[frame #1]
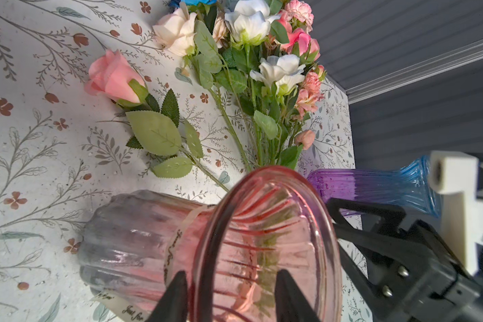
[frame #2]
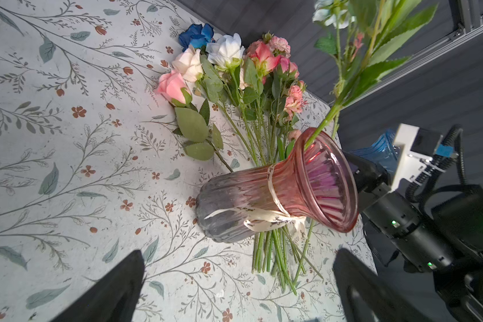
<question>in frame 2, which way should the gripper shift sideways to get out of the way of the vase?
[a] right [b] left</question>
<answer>b</answer>
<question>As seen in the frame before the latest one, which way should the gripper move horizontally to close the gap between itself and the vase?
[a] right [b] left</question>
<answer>a</answer>
